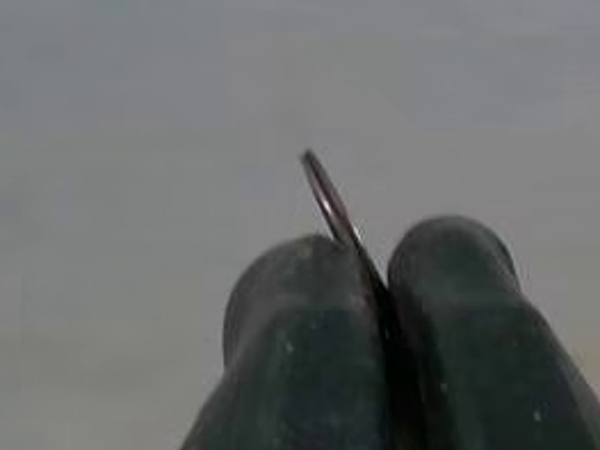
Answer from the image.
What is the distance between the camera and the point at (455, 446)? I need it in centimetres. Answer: 6.4 centimetres.
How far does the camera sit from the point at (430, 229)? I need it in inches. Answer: 3.8 inches.
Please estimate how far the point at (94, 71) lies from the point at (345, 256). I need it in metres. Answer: 0.283 metres.
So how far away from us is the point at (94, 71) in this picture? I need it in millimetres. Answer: 354 millimetres.
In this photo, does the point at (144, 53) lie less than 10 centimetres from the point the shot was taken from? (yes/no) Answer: No.
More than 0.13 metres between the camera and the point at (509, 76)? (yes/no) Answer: Yes.
